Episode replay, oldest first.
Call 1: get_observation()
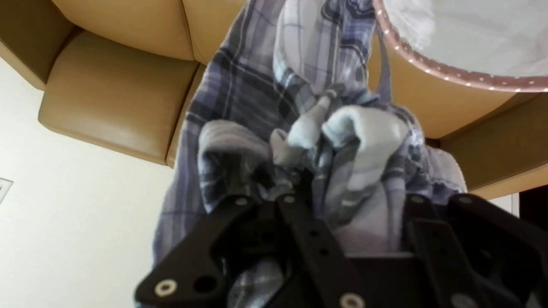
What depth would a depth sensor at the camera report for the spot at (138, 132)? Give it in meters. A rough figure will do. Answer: ~1.3 metres
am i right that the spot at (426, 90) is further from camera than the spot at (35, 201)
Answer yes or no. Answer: No
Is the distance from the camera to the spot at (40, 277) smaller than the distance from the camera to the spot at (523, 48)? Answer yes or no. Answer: No
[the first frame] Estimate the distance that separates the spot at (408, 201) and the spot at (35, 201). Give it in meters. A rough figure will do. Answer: ~1.7 metres
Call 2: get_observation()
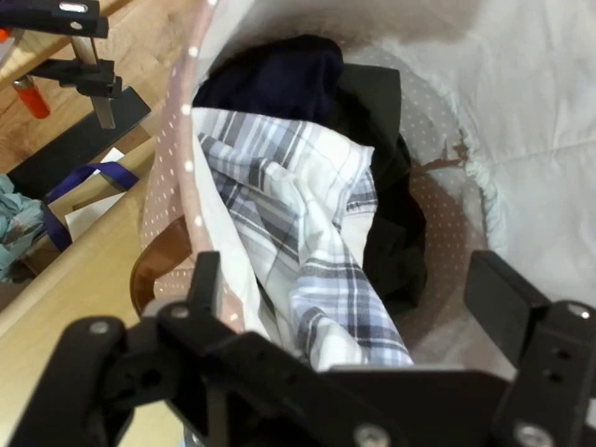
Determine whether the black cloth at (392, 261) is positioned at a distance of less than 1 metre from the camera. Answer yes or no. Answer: Yes
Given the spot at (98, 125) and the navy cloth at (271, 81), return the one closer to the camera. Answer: The navy cloth at (271, 81)
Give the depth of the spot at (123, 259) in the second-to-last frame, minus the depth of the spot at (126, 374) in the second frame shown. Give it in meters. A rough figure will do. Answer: 1.3 metres
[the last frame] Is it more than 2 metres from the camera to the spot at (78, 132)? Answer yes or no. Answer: No
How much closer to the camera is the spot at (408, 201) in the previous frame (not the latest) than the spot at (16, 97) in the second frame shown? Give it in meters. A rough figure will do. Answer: 0.9 metres
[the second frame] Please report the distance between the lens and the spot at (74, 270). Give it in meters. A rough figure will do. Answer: ~0.6 metres
